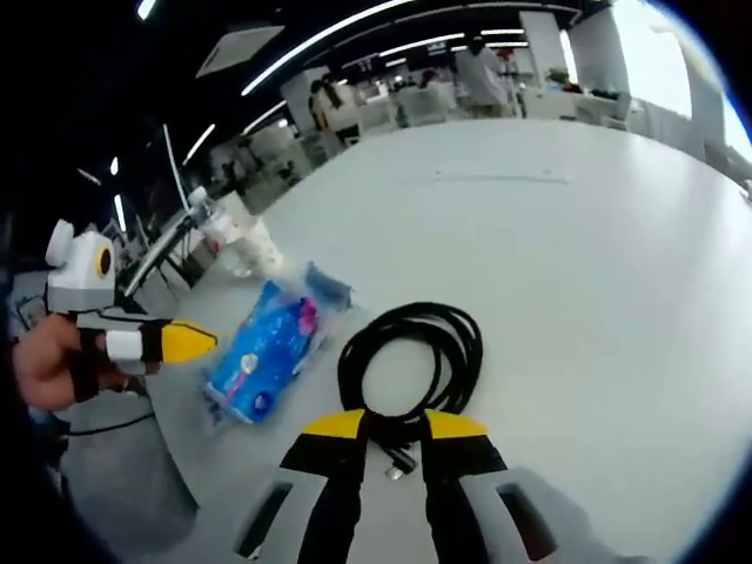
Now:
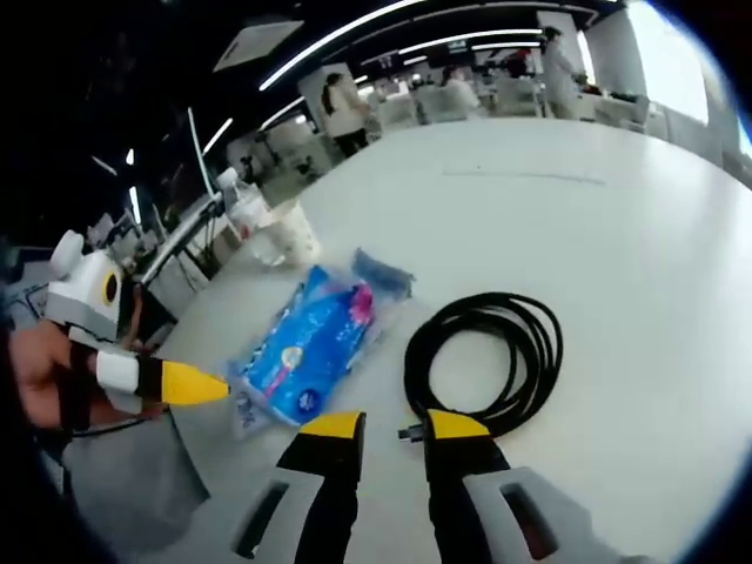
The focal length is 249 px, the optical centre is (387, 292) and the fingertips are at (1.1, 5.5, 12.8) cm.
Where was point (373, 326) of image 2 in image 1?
[316, 334]
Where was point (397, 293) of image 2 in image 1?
[339, 304]
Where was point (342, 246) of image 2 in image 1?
[300, 258]
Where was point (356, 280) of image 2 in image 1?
[305, 292]
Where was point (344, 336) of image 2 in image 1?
[292, 344]
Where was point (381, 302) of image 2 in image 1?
[325, 313]
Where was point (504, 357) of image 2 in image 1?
[429, 362]
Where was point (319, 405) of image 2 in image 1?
[270, 406]
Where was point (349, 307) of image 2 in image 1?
[298, 317]
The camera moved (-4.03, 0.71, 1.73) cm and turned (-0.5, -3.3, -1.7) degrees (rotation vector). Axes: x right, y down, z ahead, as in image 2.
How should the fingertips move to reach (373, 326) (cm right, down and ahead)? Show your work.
Same point in image 1: (316, 334)
Lens distortion: small
Without the rotation = (316, 334) rotated by (0.5, 3.3, 1.7) degrees = (330, 329)
Parallax in x = 330 - 373 = -43 px
Pixels from centre = 330 - 387 = -57 px
Depth = (focal length × move right - pixels from centre × move ahead) / parallax = (249 × (-4.03) - (-57) × 1.73) / (-43) = (-1003.47 - (-98.61)) / (-43) = -904.86 / (-43) = 21.0 cm
Right of the camera = (x - centre x) × depth / focal length = (373 - 387) × 21.0 / 249 = -1.2 cm
Down from the camera = (y - centre y) × depth / focal length = (326 - 292) × 21.0 / 249 = 2.9 cm
From the fingertips = (right, down, depth) - fingertips = (-1.2, 2.9, 21.0) - (1.1, 5.5, 12.8) = (-2.3, -2.6, 8.2) cm
If I closed now, would that point be between the fingertips? no
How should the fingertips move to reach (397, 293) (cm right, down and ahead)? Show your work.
Same point in image 1: (339, 304)
Lens distortion: small
Without the rotation = (339, 304) rotated by (0.5, 3.3, 1.7) degrees = (353, 301)
Parallax in x = 353 - 397 = -44 px
Pixels from centre = 353 - 387 = -34 px
Depth = (focal length × move right - pixels from centre × move ahead) / parallax = (249 × (-4.03) - (-34) × 1.73) / (-44) = (-1003.47 - (-58.82)) / (-44) = -944.65 / (-44) = 21.5 cm
Right of the camera = (x - centre x) × depth / focal length = (397 - 387) × 21.5 / 249 = 0.9 cm
Down from the camera = (y - centre y) × depth / focal length = (293 - 292) × 21.5 / 249 = 0.1 cm
From the fingertips = (right, down, depth) - fingertips = (0.9, 0.1, 21.5) - (1.1, 5.5, 12.8) = (-0.2, -5.4, 8.7) cm
If I closed now, would that point be between the fingertips? no
